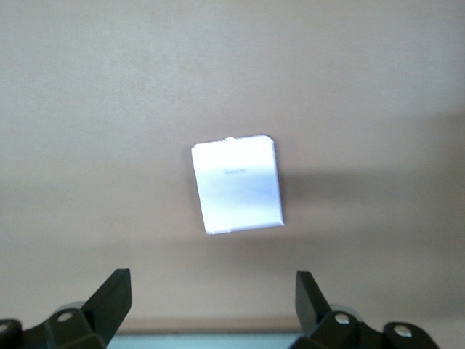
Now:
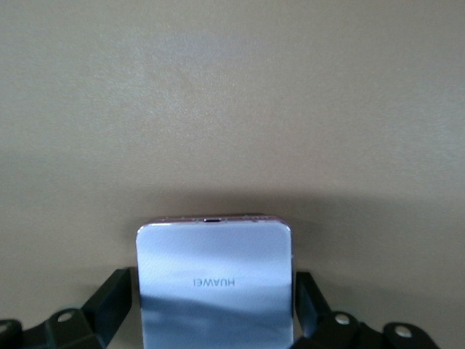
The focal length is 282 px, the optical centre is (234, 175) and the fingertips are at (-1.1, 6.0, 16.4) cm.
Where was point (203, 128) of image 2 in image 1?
[215, 92]
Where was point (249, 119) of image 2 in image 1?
[241, 83]
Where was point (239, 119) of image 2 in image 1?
[234, 83]
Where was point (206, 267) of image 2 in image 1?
[229, 164]
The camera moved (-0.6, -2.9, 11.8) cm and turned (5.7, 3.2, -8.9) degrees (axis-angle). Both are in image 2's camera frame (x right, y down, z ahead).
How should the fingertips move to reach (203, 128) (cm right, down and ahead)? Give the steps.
In image 1: (215, 92)
Lens distortion: small
Without the rotation = (215, 92) rotated by (-5.7, -3.2, 8.9) degrees = (211, 118)
Disparity in y = 118 - 128 = -10 px
Pixels from centre = 118 - 175 = -57 px
Depth = (focal length * move down - pixels from centre * move ahead) / disparity = (282 * (-2.9) - (-57) * 11.8) / (-10) = (-817.8 - (-672.6)) / (-10) = -145.2 / (-10) = 14.5 cm
Right of the camera = (x - centre x) * depth / focal length = (203 - 234) * 14.5 / 282 = -1.6 cm
Down from the camera = (y - centre y) * depth / focal length = (128 - 175) * 14.5 / 282 = -2.4 cm
From the fingertips = (right, down, depth) - fingertips = (-1.6, -2.4, 14.5) - (-1.1, 6.0, 16.4) = (-0.5, -8.4, -1.9) cm
Is that point where the fingertips would close? no
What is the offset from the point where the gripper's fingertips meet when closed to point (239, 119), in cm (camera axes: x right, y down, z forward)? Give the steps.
In image 1: (234, 83)
Lens distortion: small
Without the rotation = (234, 83) rotated by (-5.7, -3.2, 8.9) degrees = (230, 113)
Disparity in x = 230 - 239 = -9 px, too small to triangulate
Depth by eye ~ 14.4 cm
Right of the camera = (x - centre x) * depth / focal length = (239 - 234) * 14.4 / 282 = 0.3 cm
Down from the camera = (y - centre y) * depth / focal length = (119 - 175) * 14.4 / 282 = -2.9 cm
From the fingertips = (right, down, depth) - fingertips = (0.3, -2.9, 14.4) - (-1.1, 6.0, 16.4) = (1.4, -8.9, -2.0) cm
Is that point where the fingertips would close? no
